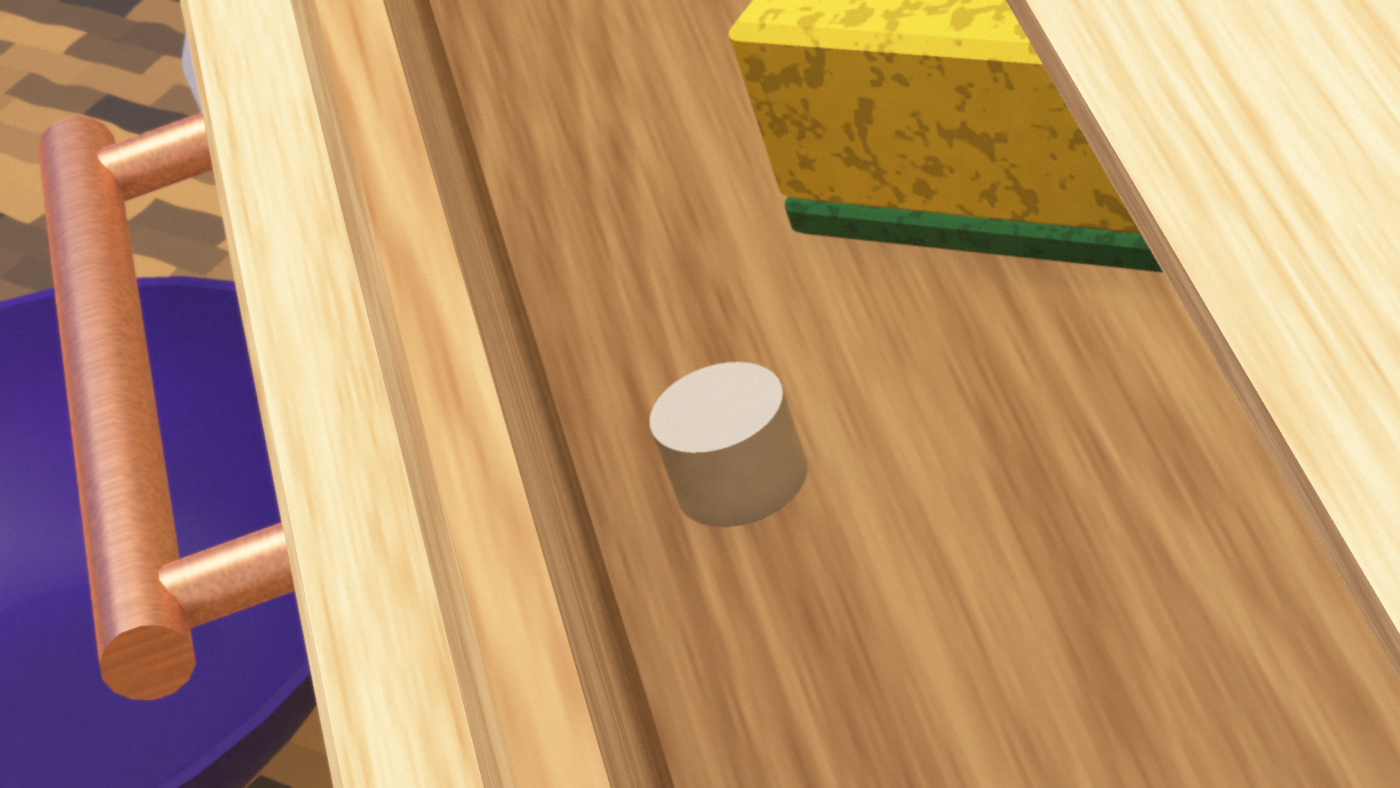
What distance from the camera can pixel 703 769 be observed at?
468mm

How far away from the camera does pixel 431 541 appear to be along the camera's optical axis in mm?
329

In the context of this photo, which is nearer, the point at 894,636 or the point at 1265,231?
the point at 1265,231

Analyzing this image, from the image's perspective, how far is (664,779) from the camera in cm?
44.4

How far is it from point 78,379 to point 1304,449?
215 mm

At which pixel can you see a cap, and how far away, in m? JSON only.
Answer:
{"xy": [729, 444], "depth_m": 0.495}

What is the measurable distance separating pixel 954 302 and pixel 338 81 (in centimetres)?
13.0

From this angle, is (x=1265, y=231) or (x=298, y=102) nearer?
(x=1265, y=231)

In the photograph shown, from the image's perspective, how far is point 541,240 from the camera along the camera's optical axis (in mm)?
571

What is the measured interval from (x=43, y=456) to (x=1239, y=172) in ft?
1.692

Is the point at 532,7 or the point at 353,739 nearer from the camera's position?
the point at 353,739

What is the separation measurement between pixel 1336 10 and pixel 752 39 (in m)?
0.210

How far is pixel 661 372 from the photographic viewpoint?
1.759ft

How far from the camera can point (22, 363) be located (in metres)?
0.792

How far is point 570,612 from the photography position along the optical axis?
363 mm

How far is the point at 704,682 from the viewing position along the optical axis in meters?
0.481

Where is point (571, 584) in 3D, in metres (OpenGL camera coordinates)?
(-0.014, -0.020, -0.386)

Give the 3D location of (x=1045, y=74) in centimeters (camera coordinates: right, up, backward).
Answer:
(4.8, 4.4, -50.6)
